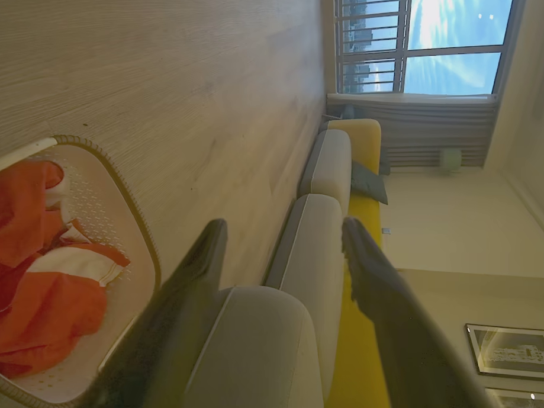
Could you tell me how far apart point 361,79 and point 406,151 really are in m?
Answer: 1.19m.
Would you say point 486,244 or point 140,113 is farther from the camera?
Answer: Point 486,244.
Can you tell how far point 251,324 is from the camera in m?
Answer: 0.75m.
hey which is further back, point 361,79 or point 5,296
Answer: Point 361,79.
Is it point 532,51 or point 406,151 that's closer to the camera?
Answer: Point 532,51.
Estimate how far point 251,324 lies from point 5,296 in the physical scene. Give it in m.
Answer: 0.52m.
Based on this photo, what's the distance between point 532,51 and point 486,244 in m?
Answer: 2.20m.
